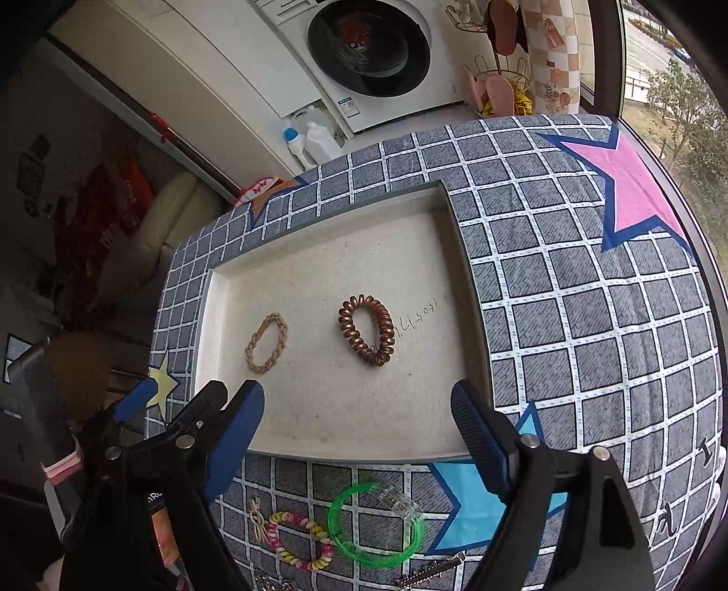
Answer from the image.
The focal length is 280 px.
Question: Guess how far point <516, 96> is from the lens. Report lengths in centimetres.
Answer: 80.1 cm.

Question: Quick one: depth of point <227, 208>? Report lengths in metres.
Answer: 1.301 m.

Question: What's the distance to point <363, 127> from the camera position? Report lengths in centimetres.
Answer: 116.4 cm.

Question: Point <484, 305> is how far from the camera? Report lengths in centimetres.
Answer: 19.6 cm.

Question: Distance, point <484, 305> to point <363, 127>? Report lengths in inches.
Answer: 51.9 in.

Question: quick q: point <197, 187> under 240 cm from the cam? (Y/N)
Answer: Y.

